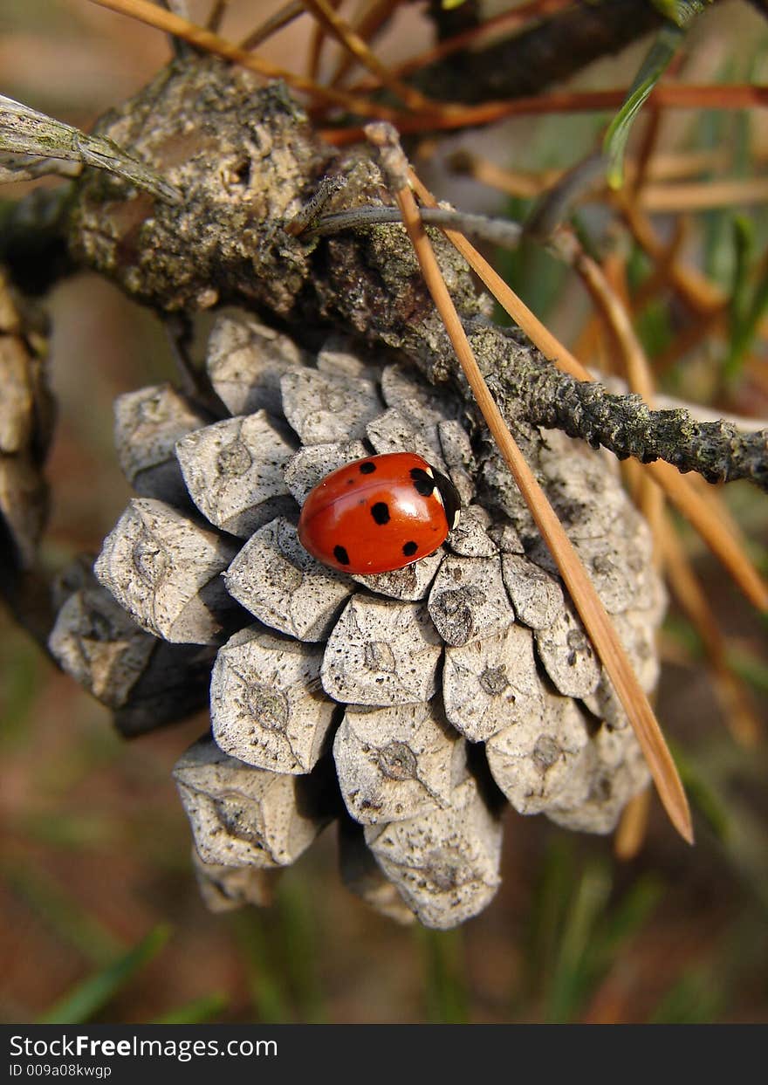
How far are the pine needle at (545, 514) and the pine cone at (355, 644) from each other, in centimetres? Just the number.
1.1

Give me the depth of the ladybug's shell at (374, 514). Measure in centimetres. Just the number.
5.3

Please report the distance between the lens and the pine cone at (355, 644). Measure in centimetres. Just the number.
5.5

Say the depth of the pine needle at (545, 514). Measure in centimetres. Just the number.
5.6

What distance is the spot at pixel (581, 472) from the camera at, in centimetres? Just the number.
6.0

